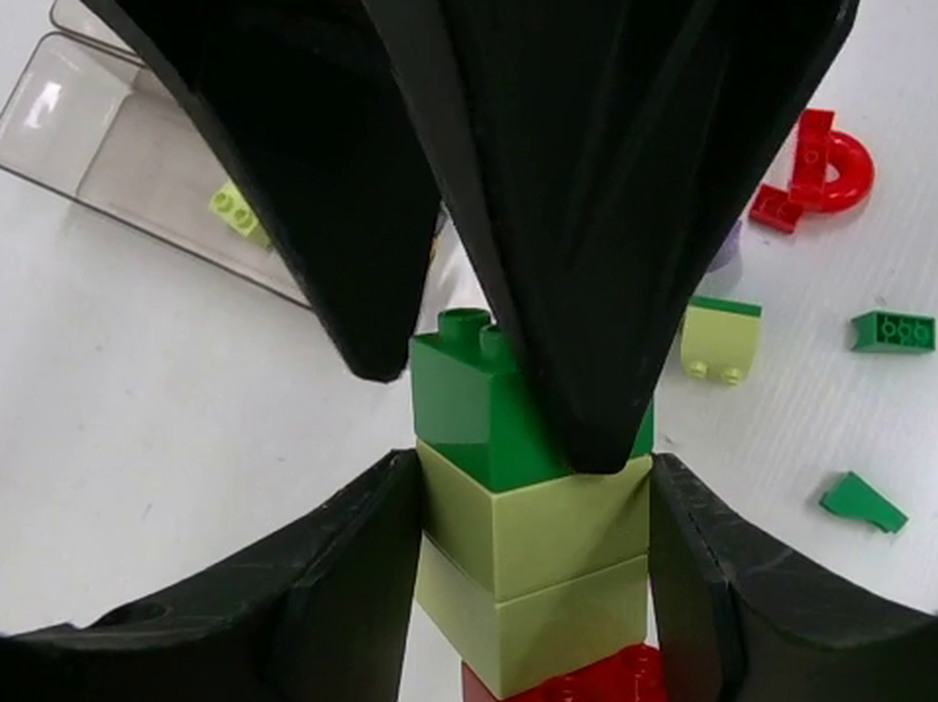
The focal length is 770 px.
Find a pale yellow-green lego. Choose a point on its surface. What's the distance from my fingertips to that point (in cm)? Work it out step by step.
Where the fingertips would meet: at (530, 469), depth ≈ 14.9 cm
Pale yellow-green lego: at (536, 638), depth ≈ 12.9 cm
Forward = object depth − fingertip depth = 12.9 − 14.9 = -2.0 cm
Right of the fingertips ≈ 0.2 cm
Down from the fingertips ≈ 2.6 cm
Straight-line distance = √(forward² + right² + down²) = √((-2.0)² + 0.2² + 2.6²) = 3.3 cm
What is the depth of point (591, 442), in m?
0.12
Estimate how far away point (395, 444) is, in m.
0.39
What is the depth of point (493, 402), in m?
0.11
